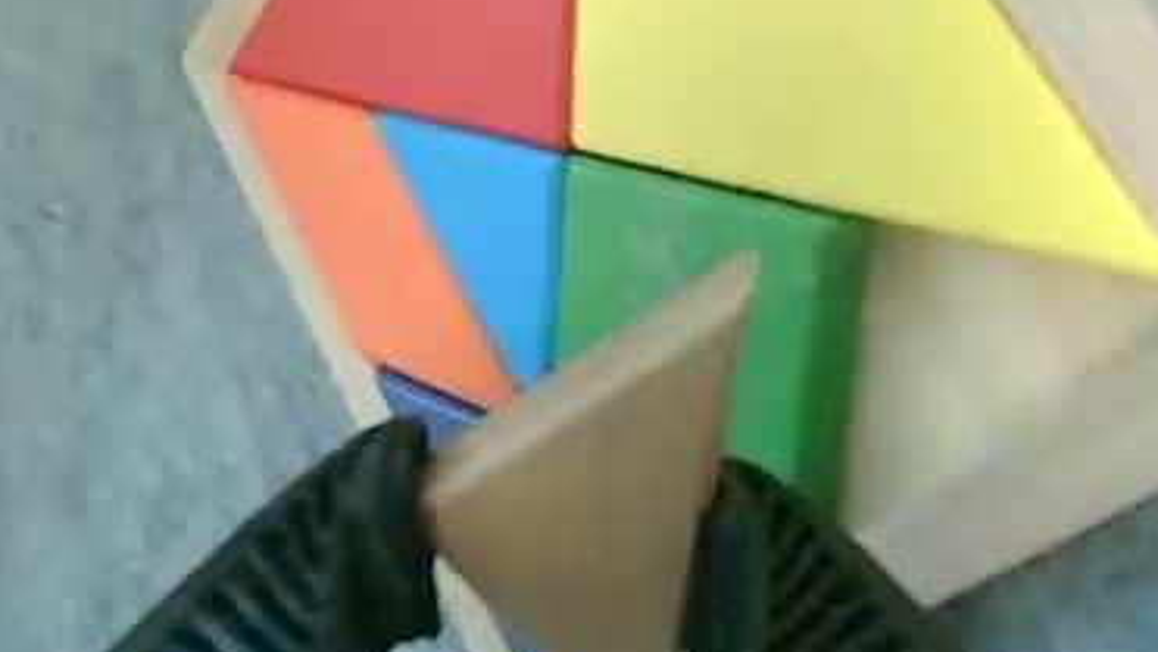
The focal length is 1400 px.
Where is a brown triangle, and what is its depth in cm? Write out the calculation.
Pixel: (603, 444)
Opposite edges: (431, 465), (698, 517)
Size in the image = sqrt((698 - 431)^2 + (517 - 465)^2) = 272 px
Real size ≈ 2.2 cm
Depth = focal length * real size / size in the image = 1400 * 2.2 / 272 = 11.3 cm
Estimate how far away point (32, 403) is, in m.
0.289
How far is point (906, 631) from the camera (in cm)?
9.8
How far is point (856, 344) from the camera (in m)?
0.143
